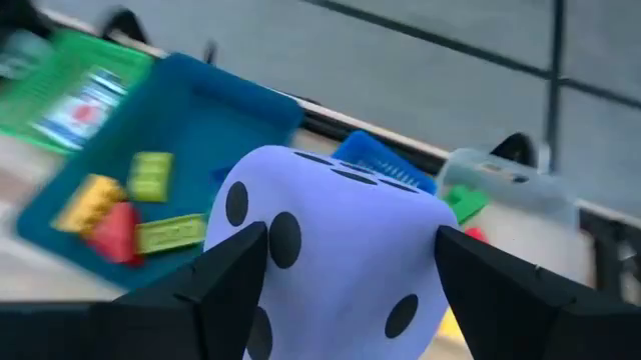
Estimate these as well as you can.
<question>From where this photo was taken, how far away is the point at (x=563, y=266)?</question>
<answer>about 389 mm</answer>
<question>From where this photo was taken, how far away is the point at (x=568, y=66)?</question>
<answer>about 1786 mm</answer>
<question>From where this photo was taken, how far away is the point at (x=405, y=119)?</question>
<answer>about 1533 mm</answer>
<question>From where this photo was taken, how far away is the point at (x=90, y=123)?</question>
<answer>about 390 mm</answer>
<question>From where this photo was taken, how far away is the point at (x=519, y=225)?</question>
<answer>about 406 mm</answer>
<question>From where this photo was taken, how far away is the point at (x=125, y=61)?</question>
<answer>about 413 mm</answer>
